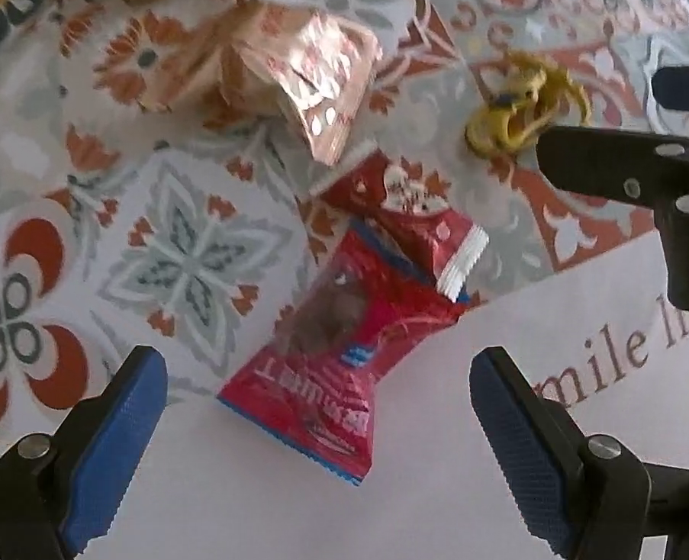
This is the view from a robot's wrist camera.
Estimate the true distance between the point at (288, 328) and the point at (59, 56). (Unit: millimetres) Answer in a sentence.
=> The vector from the point at (288, 328) to the point at (59, 56) has a length of 178 mm.
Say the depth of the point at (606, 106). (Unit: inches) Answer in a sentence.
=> From where the picture was taken, the point at (606, 106) is about 7.7 in away.
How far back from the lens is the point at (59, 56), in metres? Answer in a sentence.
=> The distance between the lens and the point at (59, 56) is 0.183 m.
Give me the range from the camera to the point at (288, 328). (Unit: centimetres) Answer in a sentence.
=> The distance between the lens and the point at (288, 328) is 15.8 cm.
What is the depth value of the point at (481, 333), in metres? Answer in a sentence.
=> The z-distance from the camera to the point at (481, 333) is 0.180 m.
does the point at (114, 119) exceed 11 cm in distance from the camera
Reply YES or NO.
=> YES.
